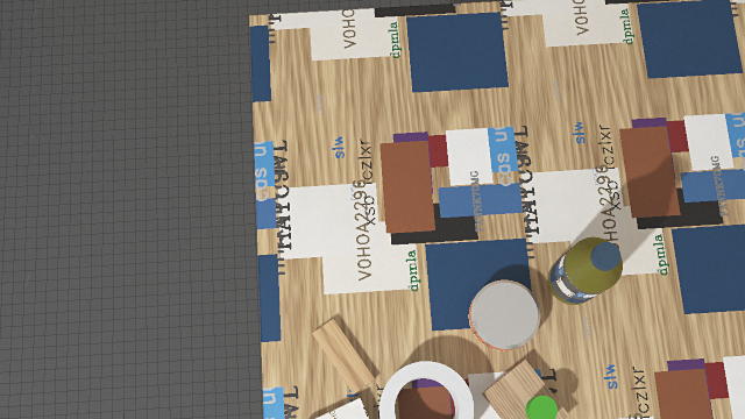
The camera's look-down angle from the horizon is 76°.
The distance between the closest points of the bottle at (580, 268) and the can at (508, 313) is 2.9 cm.
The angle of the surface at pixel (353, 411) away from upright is 90°.
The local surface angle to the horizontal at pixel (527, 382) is 0°.
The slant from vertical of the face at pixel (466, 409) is 90°.
